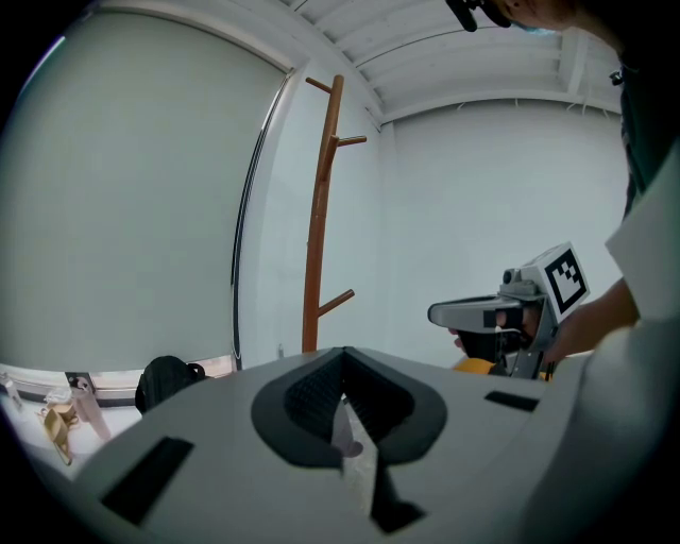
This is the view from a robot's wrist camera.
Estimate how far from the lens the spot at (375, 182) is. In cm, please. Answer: ~117.3 centimeters
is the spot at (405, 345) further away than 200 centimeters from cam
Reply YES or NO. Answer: NO
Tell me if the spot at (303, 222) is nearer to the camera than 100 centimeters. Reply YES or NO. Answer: YES
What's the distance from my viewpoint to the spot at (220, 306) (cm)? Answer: ~63.7 centimeters
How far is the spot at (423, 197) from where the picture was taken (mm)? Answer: ~1073 millimeters
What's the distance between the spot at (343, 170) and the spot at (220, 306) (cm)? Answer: ~101.2 centimeters
